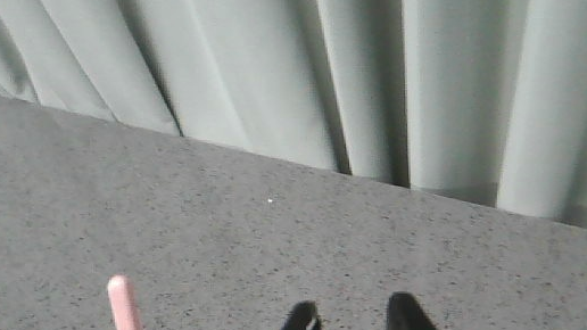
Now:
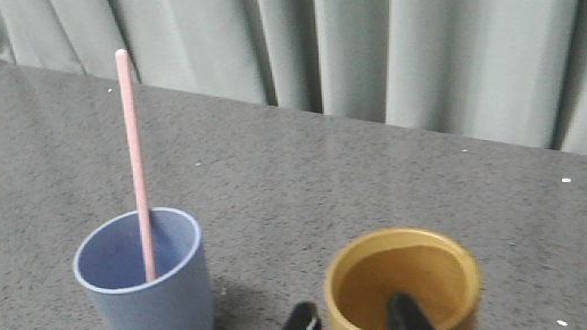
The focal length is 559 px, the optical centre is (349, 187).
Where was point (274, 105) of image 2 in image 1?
[347, 173]
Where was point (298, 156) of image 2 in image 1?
[384, 266]
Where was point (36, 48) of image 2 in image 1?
[58, 89]
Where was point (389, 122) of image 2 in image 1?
[503, 205]
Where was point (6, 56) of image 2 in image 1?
[28, 96]
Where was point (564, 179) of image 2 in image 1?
out of view
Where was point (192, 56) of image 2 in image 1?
[242, 113]
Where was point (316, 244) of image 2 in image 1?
out of view
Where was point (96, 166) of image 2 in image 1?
[127, 275]
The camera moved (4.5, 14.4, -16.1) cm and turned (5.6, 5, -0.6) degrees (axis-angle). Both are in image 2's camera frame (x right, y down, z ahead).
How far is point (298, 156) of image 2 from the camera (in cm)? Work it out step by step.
Same point in image 1: (384, 266)
Lens distortion: small
With the camera's turn undone = (384, 266) rotated by (-5.6, -5, 0.6) degrees = (334, 323)
Disparity in y = 323 - 156 = 167 px
Pixels from centre = 323 - 187 = 136 px
Depth = (focal length × move down - pixels from centre × move ahead) / disparity = (559 × 14.4 - 136 × (-16.1)) / 167 = (8049.6 - (-2189.6)) / 167 = 10239.2 / 167 = 61.3 cm
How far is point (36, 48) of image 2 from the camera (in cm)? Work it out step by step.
Same point in image 1: (58, 89)
Lens distortion: small
With the camera's turn undone = (58, 89) rotated by (-5.6, -5, 0.6) degrees = (-2, 138)
Disparity in y = 138 - 48 = 90 px
Pixels from centre = 138 - 187 = -49 px
Depth = (focal length × move down - pixels from centre × move ahead) / disparity = (559 × 14.4 - (-49) × (-16.1)) / 90 = (8049.6 - 788.9) / 90 = 7260.7 / 90 = 80.7 cm
